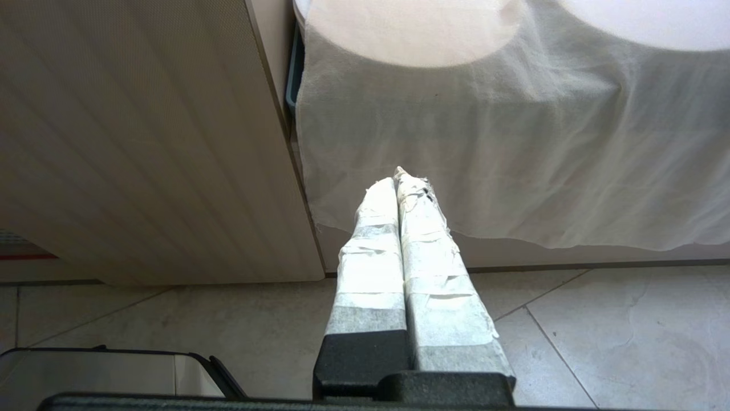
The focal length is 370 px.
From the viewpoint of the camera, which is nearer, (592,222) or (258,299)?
(592,222)

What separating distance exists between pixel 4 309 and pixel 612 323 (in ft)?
3.868

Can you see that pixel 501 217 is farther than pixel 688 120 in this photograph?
Yes

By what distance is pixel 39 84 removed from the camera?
0.291 m

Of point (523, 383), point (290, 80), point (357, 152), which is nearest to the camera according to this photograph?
point (290, 80)

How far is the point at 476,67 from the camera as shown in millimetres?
334

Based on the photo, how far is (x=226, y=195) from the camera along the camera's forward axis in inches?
17.29

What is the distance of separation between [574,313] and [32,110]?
32.53 inches

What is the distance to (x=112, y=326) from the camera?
27.47 inches

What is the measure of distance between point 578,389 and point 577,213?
0.338 m

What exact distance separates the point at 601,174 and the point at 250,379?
630 millimetres

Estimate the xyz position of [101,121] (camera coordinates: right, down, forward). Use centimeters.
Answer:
(-24.0, -7.9, 32.9)

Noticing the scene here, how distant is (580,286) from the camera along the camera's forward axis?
2.323ft

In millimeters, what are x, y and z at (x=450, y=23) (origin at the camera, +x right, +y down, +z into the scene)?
(85, -185, 363)

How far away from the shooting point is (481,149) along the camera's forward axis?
1.269 ft

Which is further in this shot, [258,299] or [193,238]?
[258,299]

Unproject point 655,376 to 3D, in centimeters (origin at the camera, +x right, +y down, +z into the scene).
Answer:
(50.2, 29.1, 62.4)

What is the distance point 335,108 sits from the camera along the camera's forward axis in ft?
1.150

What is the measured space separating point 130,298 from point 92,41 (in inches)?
24.42

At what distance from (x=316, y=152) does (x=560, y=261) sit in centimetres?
52.6

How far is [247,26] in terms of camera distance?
0.257 m

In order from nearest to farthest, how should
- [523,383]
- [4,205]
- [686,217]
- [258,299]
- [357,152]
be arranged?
[357,152], [4,205], [686,217], [523,383], [258,299]

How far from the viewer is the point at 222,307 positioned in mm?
711
